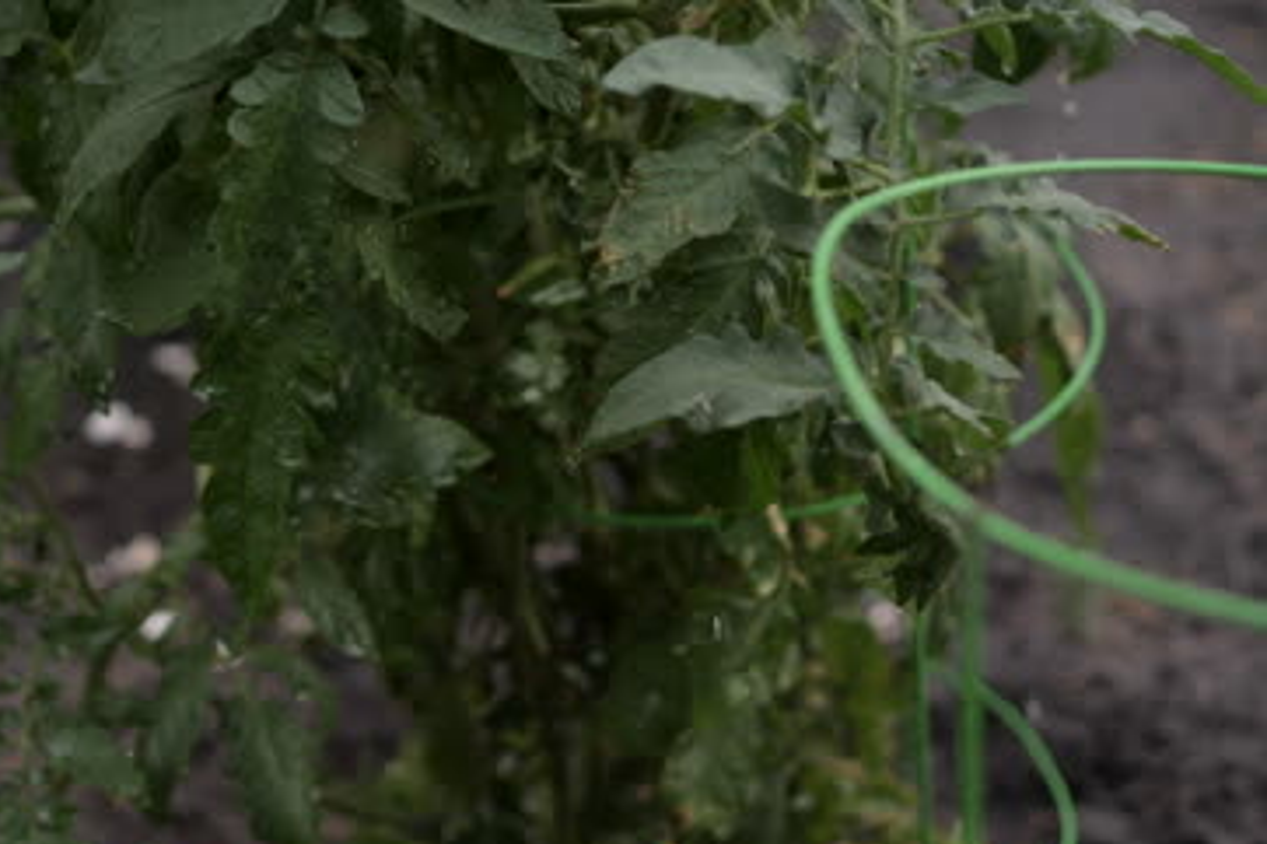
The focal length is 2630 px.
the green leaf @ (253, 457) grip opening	49mm
